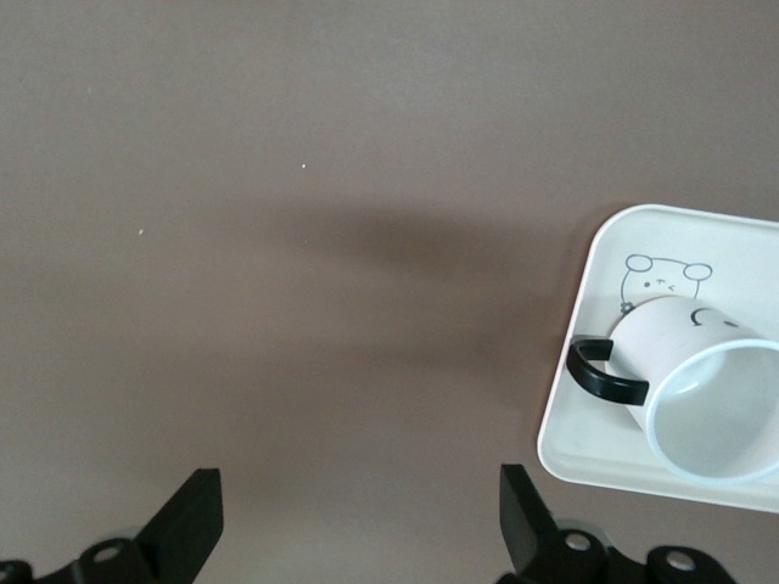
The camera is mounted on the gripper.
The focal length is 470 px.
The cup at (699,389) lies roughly 29.7 cm from the fingertips.
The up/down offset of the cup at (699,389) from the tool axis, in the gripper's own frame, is 2.2 cm down.
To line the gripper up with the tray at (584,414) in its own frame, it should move 15.6 cm right and 4.4 cm down.
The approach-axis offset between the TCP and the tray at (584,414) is 19.1 cm.
